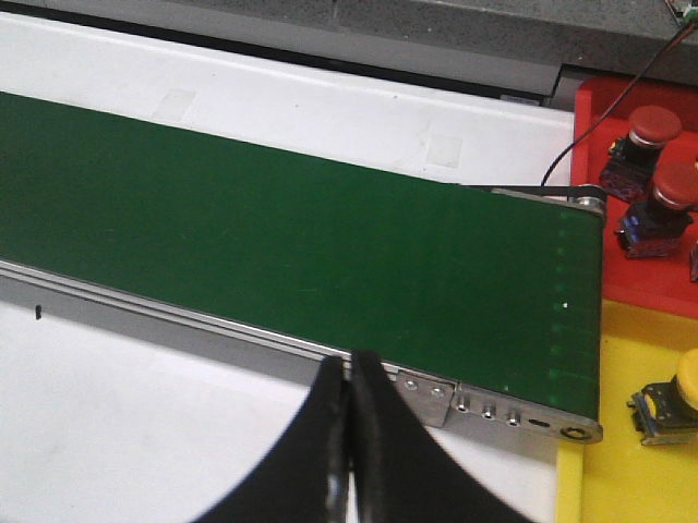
**Question:** How should the gripper move laterally to back off from the yellow tray near (618,479): to the right or to the left?
**Answer:** left

**Question:** Does a 30 cm forward stroke of the gripper leave the fingertips short of the yellow tray near (618,479)? Yes or no?
**Answer:** no

**Question:** Relative to where the yellow tray near (618,479) is in the frame, is the red plastic tray near (656,283) up or down?
**Answer:** up

**Question:** From the gripper, is the red cap near (656,124) toward the right or left edge of the image?
**Answer:** right

**Question:** Which sideways move, left or right, gets the gripper away from the red plastic tray near (656,283)?
**Answer:** left

**Question:** For reaching the red cap near (656,124), does the red plastic tray near (656,283) go up or down in the picture?
**Answer:** up

